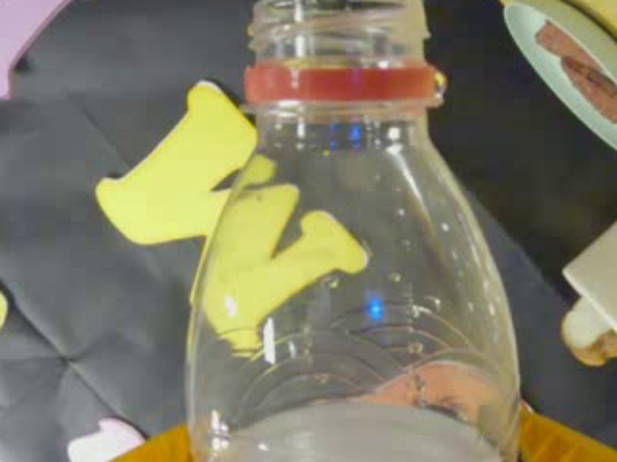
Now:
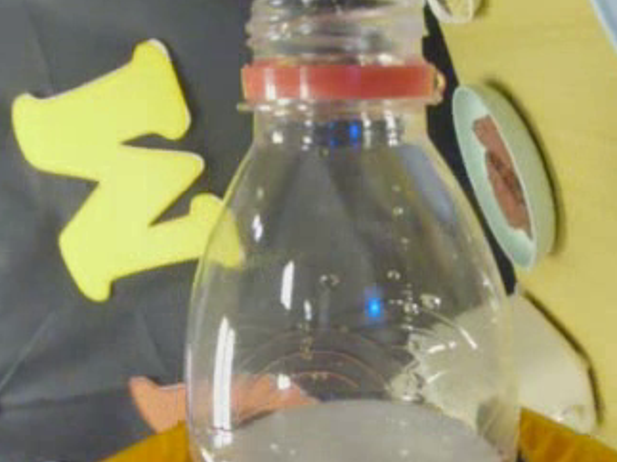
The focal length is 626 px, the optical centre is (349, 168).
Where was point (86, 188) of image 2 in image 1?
[196, 245]
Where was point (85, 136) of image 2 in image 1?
[174, 197]
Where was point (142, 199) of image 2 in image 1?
[262, 231]
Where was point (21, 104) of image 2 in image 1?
[104, 189]
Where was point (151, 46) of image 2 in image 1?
[201, 89]
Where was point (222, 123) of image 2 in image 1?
hidden
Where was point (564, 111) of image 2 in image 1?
out of view
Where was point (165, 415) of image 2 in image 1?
hidden
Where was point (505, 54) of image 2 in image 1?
out of view
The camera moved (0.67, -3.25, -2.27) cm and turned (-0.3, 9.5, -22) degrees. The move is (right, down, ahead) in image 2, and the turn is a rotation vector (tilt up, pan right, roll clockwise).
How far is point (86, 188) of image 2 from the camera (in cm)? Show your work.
Same point in image 1: (196, 245)
Lens distortion: too large to triangulate
Estimated depth: about 83.5 cm
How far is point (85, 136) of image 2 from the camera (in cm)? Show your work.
Same point in image 1: (174, 197)
Lens distortion: too large to triangulate
Estimated depth: about 81.7 cm
